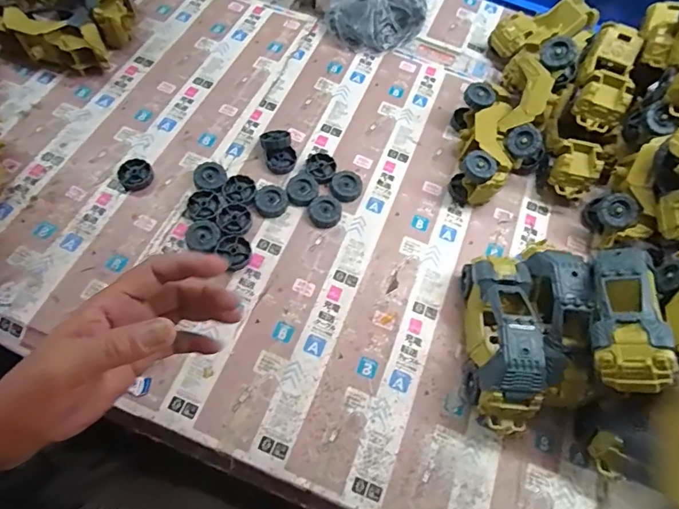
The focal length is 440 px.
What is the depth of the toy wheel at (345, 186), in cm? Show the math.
Opposite edges: (329, 186), (362, 186)
Physical size: about 4.1 cm
Apparent size = 362 - 329 = 33 px
Depth = focal length * physical size / apparent size = 440 * 4.1 / 33 = 54.7 cm
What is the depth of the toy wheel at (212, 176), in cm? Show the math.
Opposite edges: (192, 176), (227, 176)
Physical size: about 4.1 cm
Apparent size = 227 - 192 = 35 px
Depth = focal length * physical size / apparent size = 440 * 4.1 / 35 = 51.5 cm
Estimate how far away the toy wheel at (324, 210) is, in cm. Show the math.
Opposite edges: (307, 211), (341, 211)
Physical size: about 4.1 cm
Apparent size = 341 - 307 = 34 px
Depth = focal length * physical size / apparent size = 440 * 4.1 / 34 = 53.1 cm
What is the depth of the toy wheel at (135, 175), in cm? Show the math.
Opposite edges: (116, 174), (154, 174)
Physical size: about 4.5 cm
Apparent size = 154 - 116 = 38 px
Depth = focal length * physical size / apparent size = 440 * 4.5 / 38 = 52.1 cm
